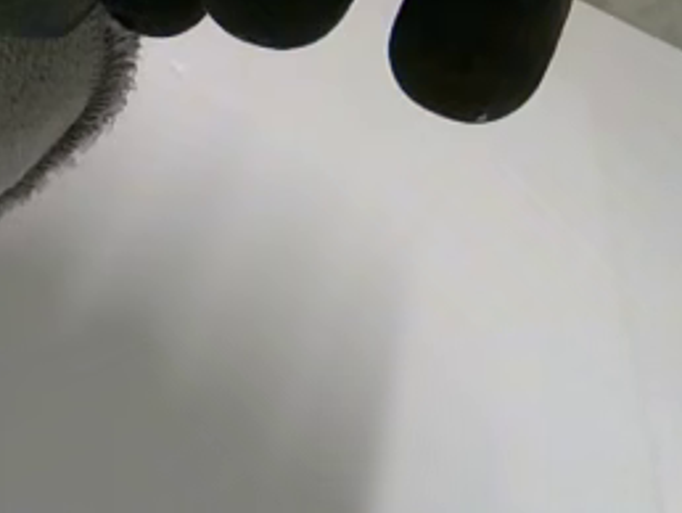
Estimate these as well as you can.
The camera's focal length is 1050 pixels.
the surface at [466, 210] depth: 330 millimetres.
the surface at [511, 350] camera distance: 282 millimetres.
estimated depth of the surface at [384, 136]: 342 millimetres.
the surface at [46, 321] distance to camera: 200 millimetres.
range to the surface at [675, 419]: 298 millimetres.
